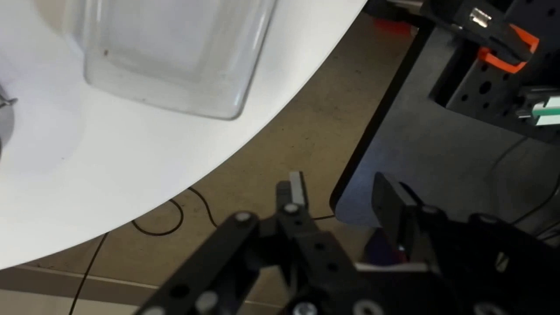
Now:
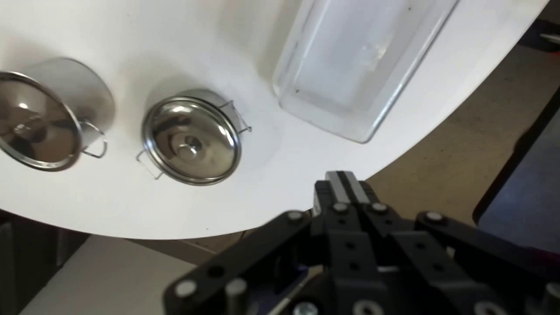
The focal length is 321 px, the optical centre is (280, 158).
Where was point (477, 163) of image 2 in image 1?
[337, 150]
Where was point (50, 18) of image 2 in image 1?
out of view
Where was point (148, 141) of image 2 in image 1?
out of view
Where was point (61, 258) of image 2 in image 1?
out of view
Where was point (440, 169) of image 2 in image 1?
[306, 156]
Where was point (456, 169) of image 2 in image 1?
[319, 156]
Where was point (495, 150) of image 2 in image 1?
[350, 137]
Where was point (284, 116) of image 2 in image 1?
[91, 86]
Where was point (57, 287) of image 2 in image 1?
out of view
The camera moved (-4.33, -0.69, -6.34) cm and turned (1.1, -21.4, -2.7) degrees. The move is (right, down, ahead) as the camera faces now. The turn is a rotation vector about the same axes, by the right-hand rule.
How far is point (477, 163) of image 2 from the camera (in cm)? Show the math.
Match in image 1: (337, 150)
Lens distortion: small
Corrected for the turn = (337, 150) rotated by (-1.1, 21.4, 2.7) degrees = (477, 162)
Shift in y = 162 - 163 = -1 px, too small to triangulate
Depth by eye ≈ 117.2 cm
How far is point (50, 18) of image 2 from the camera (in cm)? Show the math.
Match in image 1: out of view, so can't triangulate
Depth by eye ≈ 29.9 cm
